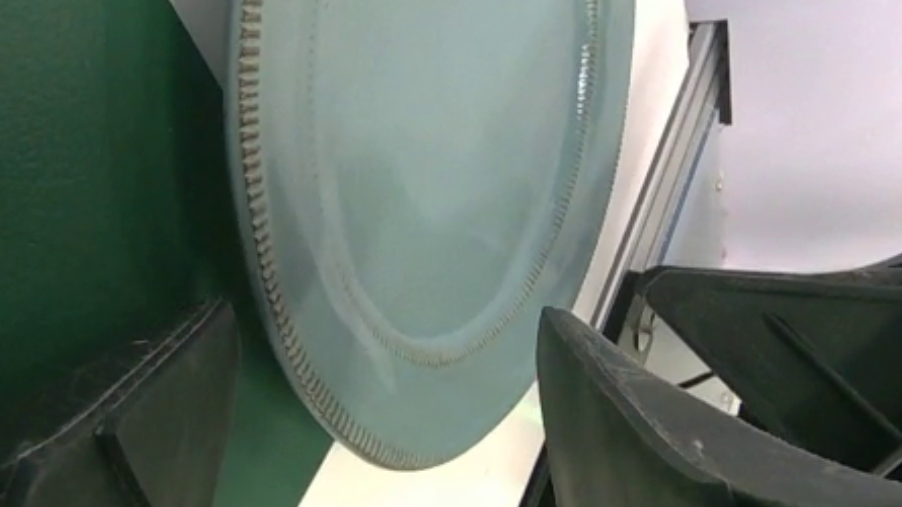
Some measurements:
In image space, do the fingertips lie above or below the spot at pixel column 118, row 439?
above
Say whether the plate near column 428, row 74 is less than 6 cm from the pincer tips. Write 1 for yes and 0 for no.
0
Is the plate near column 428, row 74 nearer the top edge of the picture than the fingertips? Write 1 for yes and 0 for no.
1
